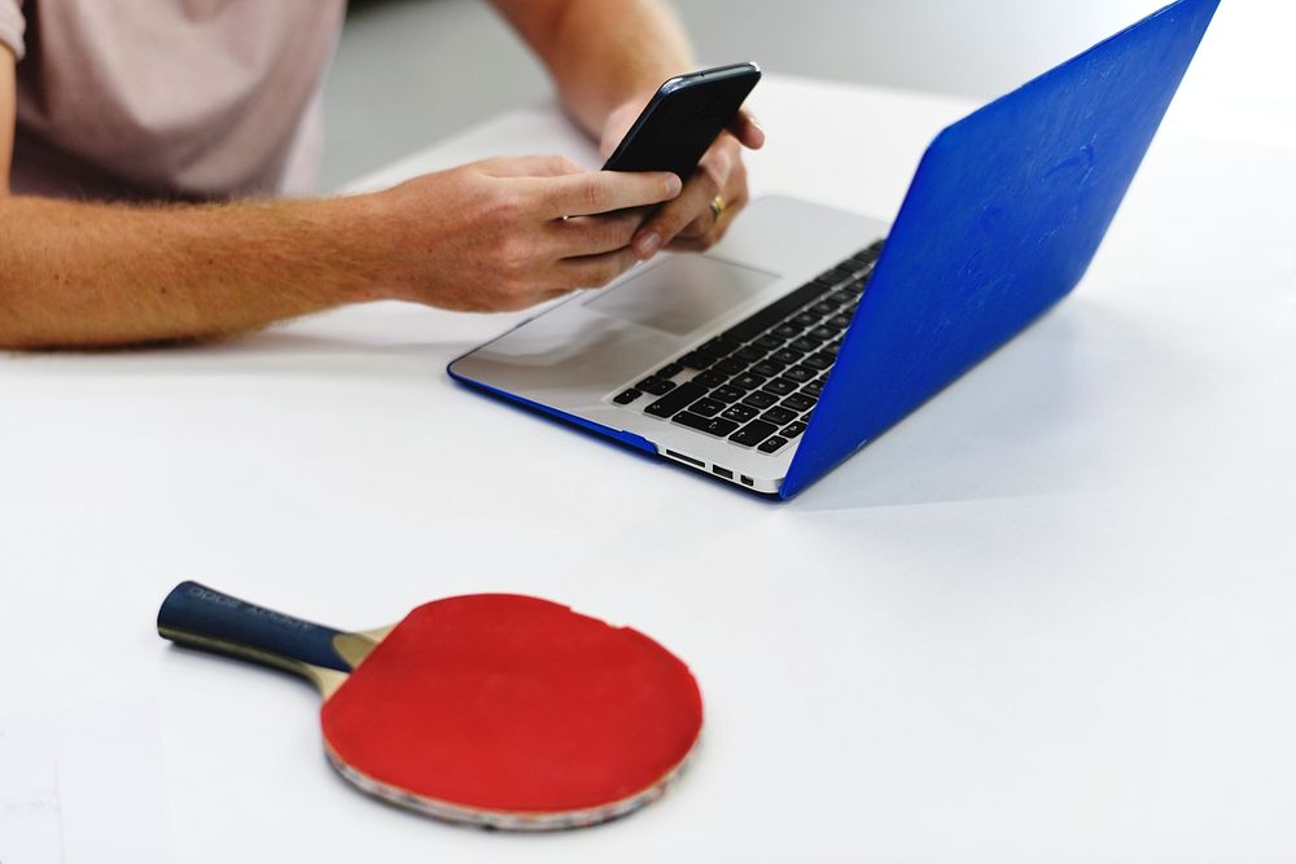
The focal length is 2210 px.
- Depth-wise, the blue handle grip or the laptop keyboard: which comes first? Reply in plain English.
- The blue handle grip, I think.
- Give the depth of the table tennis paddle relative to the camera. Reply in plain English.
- Roughly 100.8 cm from the viewpoint.
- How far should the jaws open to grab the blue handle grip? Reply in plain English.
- About 2.6 cm.
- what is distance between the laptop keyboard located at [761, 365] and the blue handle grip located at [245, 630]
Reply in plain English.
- Close to 37.1 cm.
